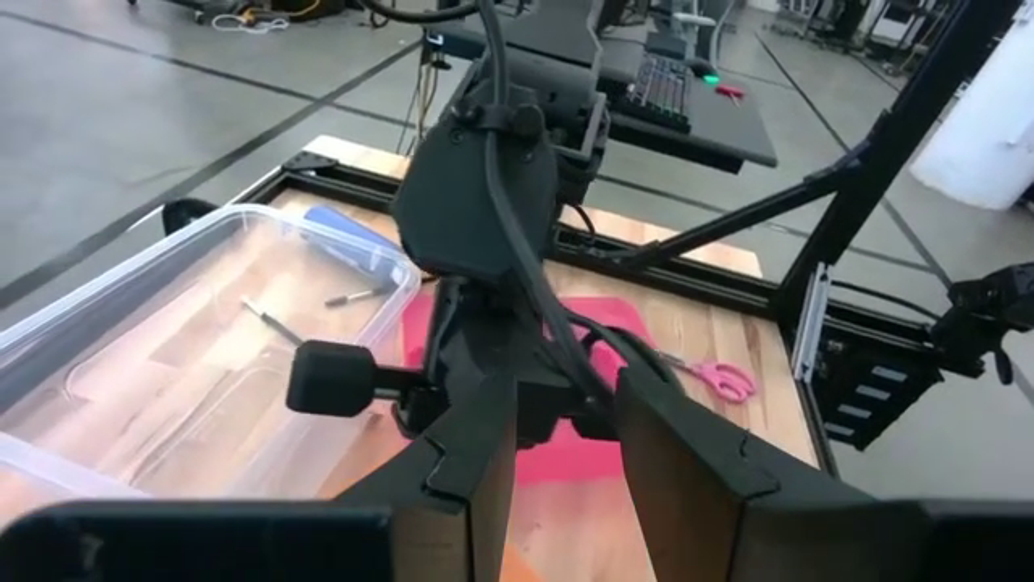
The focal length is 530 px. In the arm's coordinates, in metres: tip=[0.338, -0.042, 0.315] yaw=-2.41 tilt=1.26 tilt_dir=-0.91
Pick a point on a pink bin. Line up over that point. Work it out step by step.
Pink bin: at (571, 459)
Going straight down, the gripper lands: below the picture
Error right in the picture ≈ 0.101 m
Error up in the picture ≈ 0.213 m
Picture right, in the arm's axes = (cos(yaw), sin(yaw)) = (cos(-2.41), sin(-2.41)) = (-0.744, -0.668)
Picture up, in the arm's axes = (-sin(yaw), cos(yaw)) = (0.668, -0.744)
Move = error right × picture right + error up × picture up = 0.101 × (-0.744, -0.668) + 0.213 × (0.668, -0.744) = (0.067, -0.226) m
Goal = tip + move = (0.338, -0.042) + (0.067, -0.226) = (0.405, -0.268) m
Length of the move = √(0.067² + (-0.226)²) = 0.236 m
Already lined up (within 0.02 m)? 0.236 ≥ 0.02, so no
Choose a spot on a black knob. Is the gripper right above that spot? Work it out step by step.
Black knob: at (332, 375)
Going straight down, the gripper lands: below the picture
Error right in the picture ≈ -0.078 m
Error up in the picture ≈ 0.096 m
Picture right, in the arm's axes = (cos(yaw), sin(yaw)) = (cos(-2.41), sin(-2.41)) = (-0.744, -0.668)
Picture up, in the arm's axes = (-sin(yaw), cos(yaw)) = (0.668, -0.744)
Move = error right × picture right + error up × picture up = -0.078 × (-0.744, -0.668) + 0.096 × (0.668, -0.744) = (0.122, -0.019) m
Goal = tip + move = (0.338, -0.042) + (0.122, -0.019) = (0.460, -0.061) m
Length of the move = √(0.122² + (-0.019)²) = 0.123 m
Lined up (within 0.02 m)? 0.123 ≥ 0.02, so no
